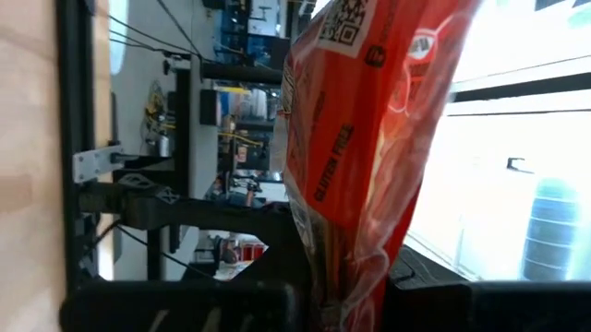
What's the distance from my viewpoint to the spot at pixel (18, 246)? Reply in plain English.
The range from the camera to the spot at pixel (18, 246) is 40.5 cm.
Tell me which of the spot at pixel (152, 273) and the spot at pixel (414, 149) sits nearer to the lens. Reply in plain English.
Between the spot at pixel (152, 273) and the spot at pixel (414, 149), the one that comes first in depth is the spot at pixel (414, 149).
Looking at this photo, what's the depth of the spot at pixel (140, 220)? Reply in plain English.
Judging by eye, the spot at pixel (140, 220) is 51.5 cm from the camera.
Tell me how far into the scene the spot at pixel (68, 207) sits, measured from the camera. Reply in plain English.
The estimated depth of the spot at pixel (68, 207) from the camera is 50.0 cm.
